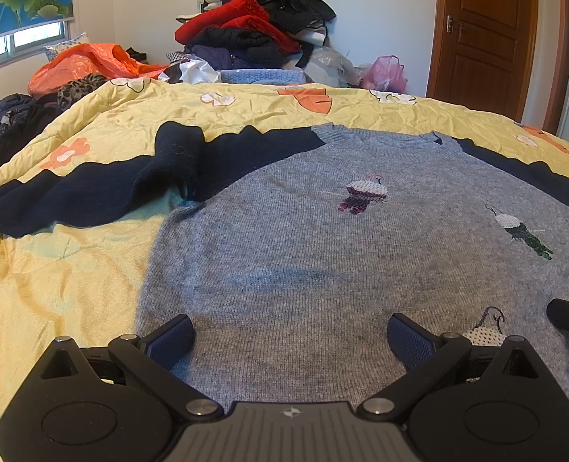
How far away from the viewer does the grey sweater located at [336, 268] sit? approximately 0.175 m
How far does the camera sit from the spot at pixel [445, 18]? approximately 1.573 m
Work out how far the orange plastic bag located at [82, 65] is from the camera's viewpoint. approximately 0.638 m
Check whether the yellow flowered quilt located at [54, 268] lies at a greater depth than the brown wooden door located at [485, 39]. Reply YES or NO. NO
Distance between the spot at pixel [332, 69] and the pink bag located at [386, 75] please approximately 0.396 m
Need depth of the pink bag located at [386, 75] from the camera. approximately 1.720 m
How much distance separates the camera from the spot at pixel [75, 252]? approximately 0.185 m
How far away does the spot at pixel [242, 364] sit from the point where this was shot? approximately 0.126 m
